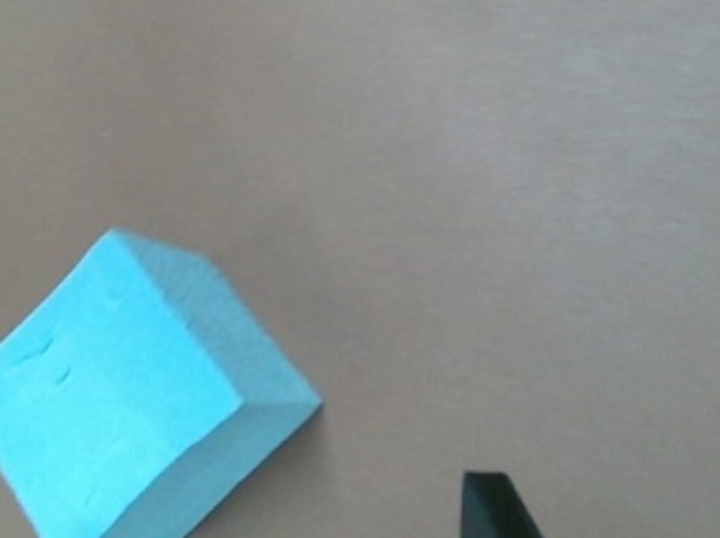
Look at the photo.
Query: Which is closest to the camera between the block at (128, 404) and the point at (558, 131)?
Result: block at (128, 404)
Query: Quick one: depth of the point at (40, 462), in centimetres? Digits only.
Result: 23
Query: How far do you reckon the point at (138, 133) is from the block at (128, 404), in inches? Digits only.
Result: 4
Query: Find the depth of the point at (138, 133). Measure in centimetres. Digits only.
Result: 30
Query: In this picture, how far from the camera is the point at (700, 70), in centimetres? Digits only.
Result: 25
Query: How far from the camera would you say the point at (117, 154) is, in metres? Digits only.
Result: 0.30
